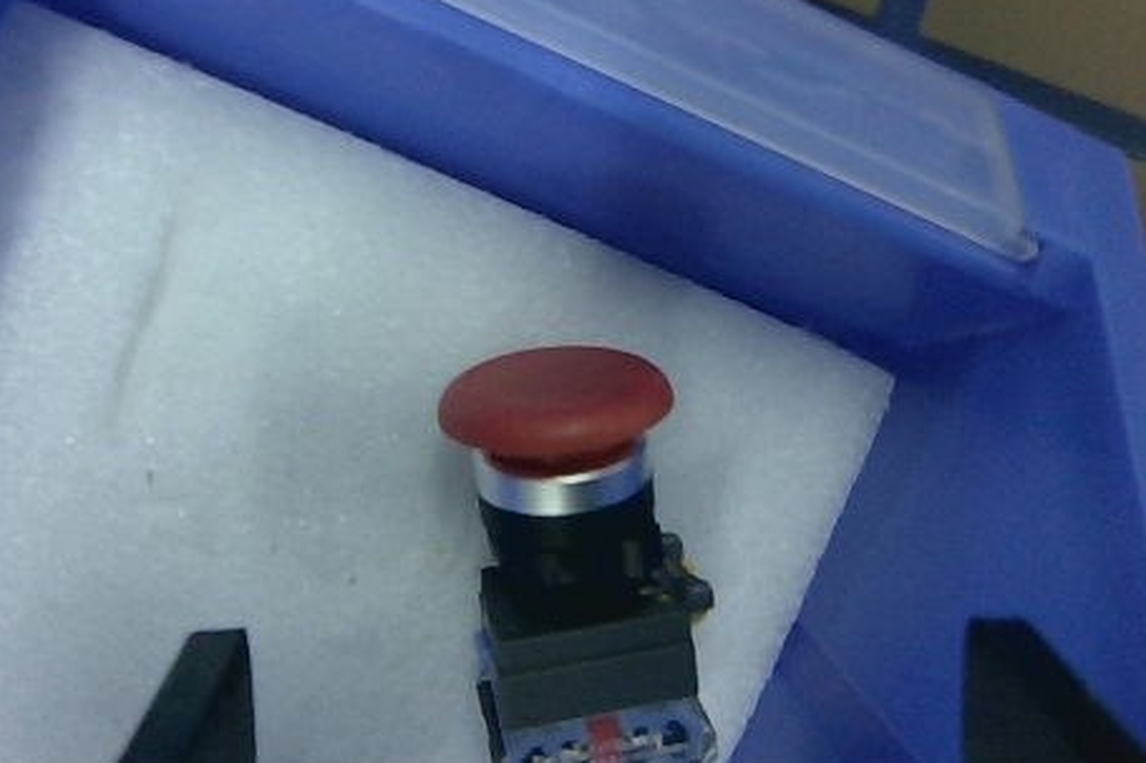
the red button max extent:
3.6 cm
distance from camera to the foam:
19.9 cm
